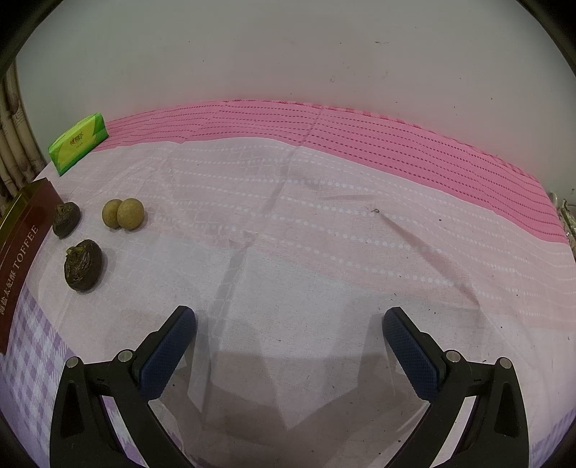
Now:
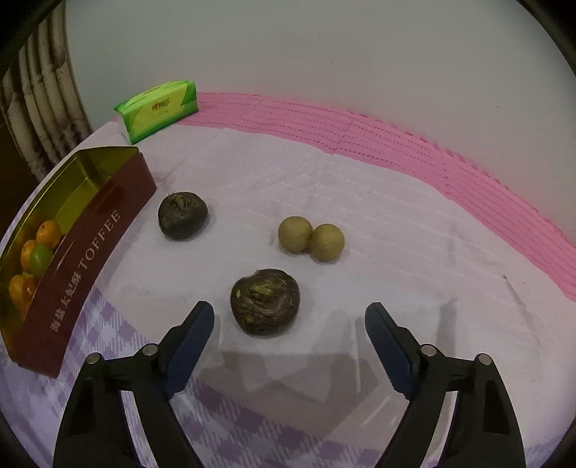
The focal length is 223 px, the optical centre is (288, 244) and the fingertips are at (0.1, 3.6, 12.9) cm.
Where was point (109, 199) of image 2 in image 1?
[29, 217]
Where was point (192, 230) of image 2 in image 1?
[71, 229]
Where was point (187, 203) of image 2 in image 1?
[64, 209]
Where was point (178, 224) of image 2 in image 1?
[61, 226]
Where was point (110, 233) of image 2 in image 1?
[32, 242]
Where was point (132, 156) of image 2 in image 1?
[42, 184]
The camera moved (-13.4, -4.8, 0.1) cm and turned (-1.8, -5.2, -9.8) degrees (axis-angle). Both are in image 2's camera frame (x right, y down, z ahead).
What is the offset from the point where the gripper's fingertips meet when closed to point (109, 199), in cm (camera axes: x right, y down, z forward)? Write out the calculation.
Match in image 1: (29, 217)
Lens distortion: too large to triangulate
Depth ≈ 14.0 cm
Right of the camera ≈ -15.1 cm
Down from the camera ≈ -3.7 cm
Offset = (right, down, depth) - fingertips = (-15.1, -3.7, 14.0) - (0.1, 3.6, 12.9) = (-15.2, -7.3, 1.1) cm
Is that point where the fingertips would close? no
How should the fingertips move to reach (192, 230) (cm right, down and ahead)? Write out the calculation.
Match in image 1: (71, 229)
Lens distortion: too large to triangulate
Depth ≈ 15.9 cm
Right of the camera ≈ -7.3 cm
Down from the camera ≈ -1.1 cm
Offset = (right, down, depth) - fingertips = (-7.3, -1.1, 15.9) - (0.1, 3.6, 12.9) = (-7.4, -4.7, 3.0) cm
Is that point where the fingertips would close? no
